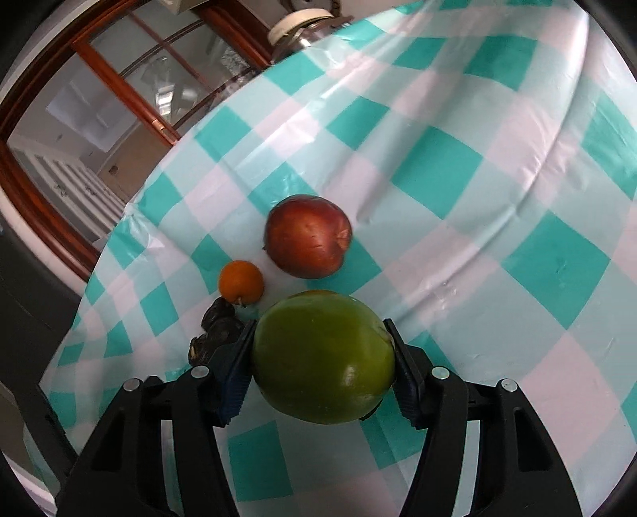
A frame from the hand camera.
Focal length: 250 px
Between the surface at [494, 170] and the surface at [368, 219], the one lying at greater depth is the surface at [368, 219].
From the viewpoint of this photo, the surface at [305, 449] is 112 mm away.
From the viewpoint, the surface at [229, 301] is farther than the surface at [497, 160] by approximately 100 mm.
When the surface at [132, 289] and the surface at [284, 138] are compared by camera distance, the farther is the surface at [132, 289].
